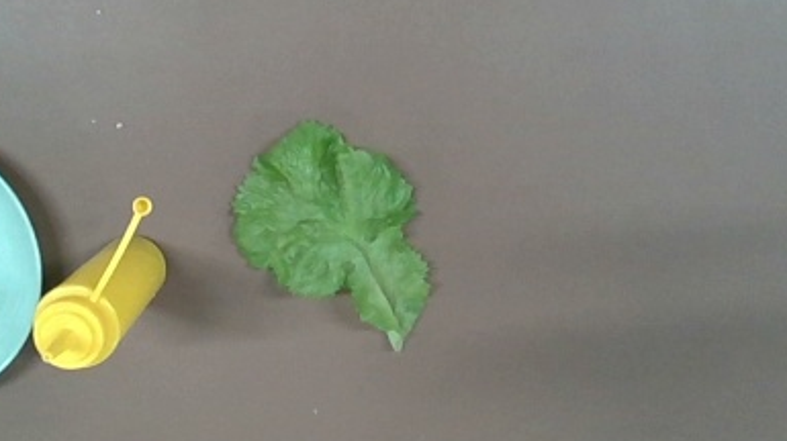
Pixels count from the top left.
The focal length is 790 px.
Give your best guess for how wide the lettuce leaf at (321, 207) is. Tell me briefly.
From the image, the width of the lettuce leaf at (321, 207) is estimated at 6 inches.
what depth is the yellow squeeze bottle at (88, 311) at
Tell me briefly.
From the lens, the yellow squeeze bottle at (88, 311) is about 16 inches away.
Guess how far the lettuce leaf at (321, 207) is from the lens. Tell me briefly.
In camera coordinates, the lettuce leaf at (321, 207) has a depth of 21 inches.
